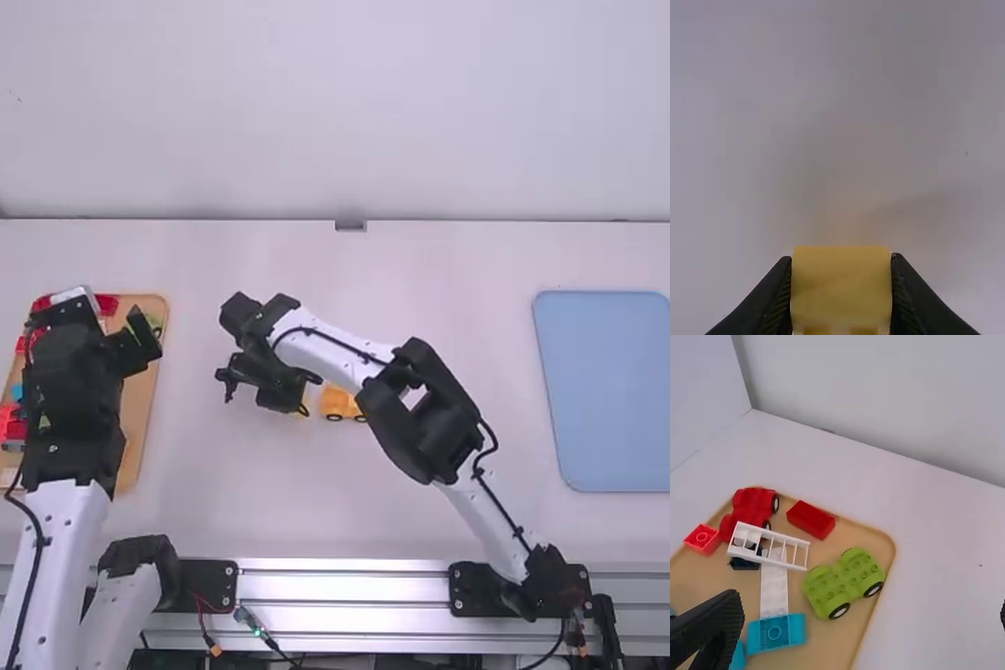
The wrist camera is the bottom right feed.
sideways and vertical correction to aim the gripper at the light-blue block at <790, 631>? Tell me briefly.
Approximately 0.09 metres to the left and 0.18 metres down.

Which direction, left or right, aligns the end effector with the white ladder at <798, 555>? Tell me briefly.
Left, that's it.

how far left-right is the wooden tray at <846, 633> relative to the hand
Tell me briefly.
0.03 metres to the left, roughly.

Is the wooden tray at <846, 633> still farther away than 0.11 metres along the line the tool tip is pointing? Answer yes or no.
Yes

